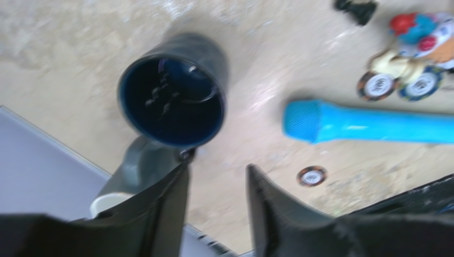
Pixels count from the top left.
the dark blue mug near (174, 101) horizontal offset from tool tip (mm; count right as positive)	-55
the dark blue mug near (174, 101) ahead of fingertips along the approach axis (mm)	117
